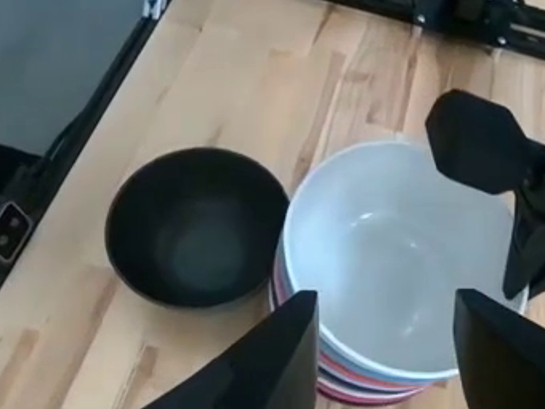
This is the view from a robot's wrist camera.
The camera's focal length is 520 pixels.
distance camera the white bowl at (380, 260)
I'd estimate 36.7 centimetres.

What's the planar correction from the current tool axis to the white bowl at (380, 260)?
You'd move 1.4 centimetres to the right and 9.8 centimetres down.

